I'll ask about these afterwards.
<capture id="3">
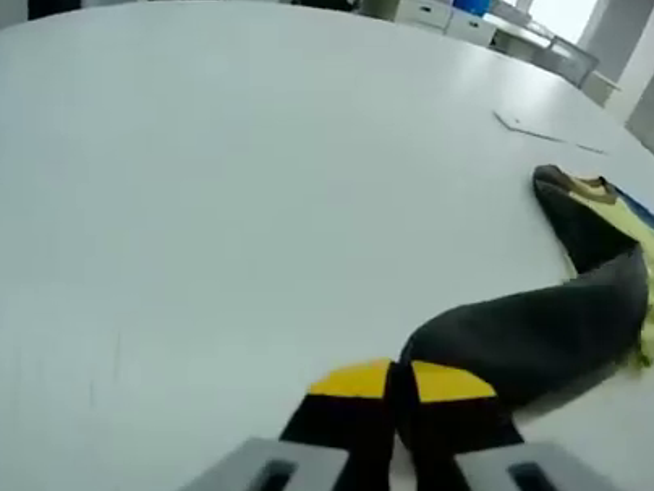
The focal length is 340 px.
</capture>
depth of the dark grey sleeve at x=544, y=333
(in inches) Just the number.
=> 4.8
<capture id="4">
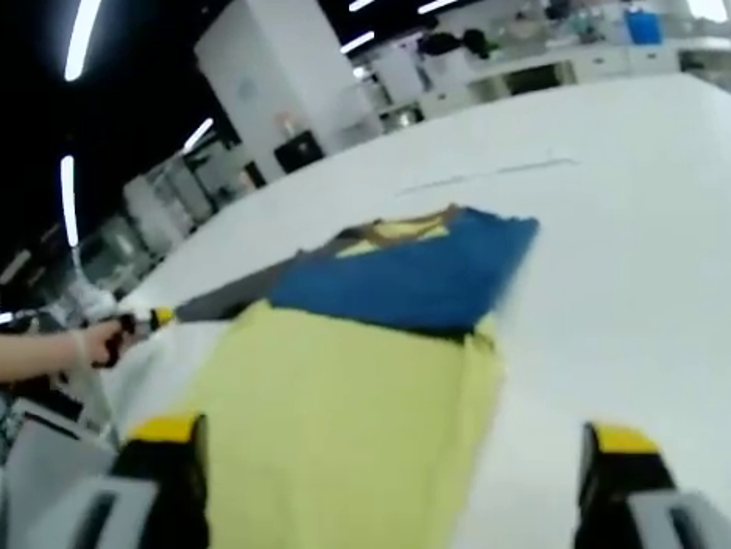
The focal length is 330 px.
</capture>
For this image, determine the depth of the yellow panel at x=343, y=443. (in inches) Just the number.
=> 7.9
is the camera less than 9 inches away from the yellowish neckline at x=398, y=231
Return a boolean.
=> False
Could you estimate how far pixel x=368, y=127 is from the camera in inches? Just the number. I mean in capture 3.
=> 13.7
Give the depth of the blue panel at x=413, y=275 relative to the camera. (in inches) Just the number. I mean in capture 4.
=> 12.5
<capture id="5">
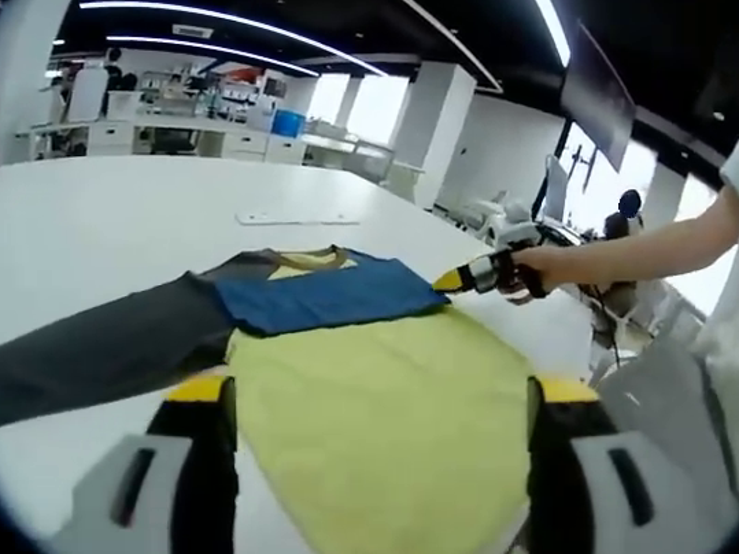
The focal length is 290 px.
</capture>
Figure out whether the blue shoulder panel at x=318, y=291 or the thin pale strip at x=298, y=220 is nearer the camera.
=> blue shoulder panel
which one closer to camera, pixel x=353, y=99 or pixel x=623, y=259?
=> pixel x=623, y=259
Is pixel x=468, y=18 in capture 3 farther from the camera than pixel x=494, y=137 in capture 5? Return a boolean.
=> False
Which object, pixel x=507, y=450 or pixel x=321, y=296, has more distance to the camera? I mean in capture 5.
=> pixel x=321, y=296
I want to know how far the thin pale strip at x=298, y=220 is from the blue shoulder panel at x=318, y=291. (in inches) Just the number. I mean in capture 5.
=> 10.7
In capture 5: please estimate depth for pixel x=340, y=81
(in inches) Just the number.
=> 221.4
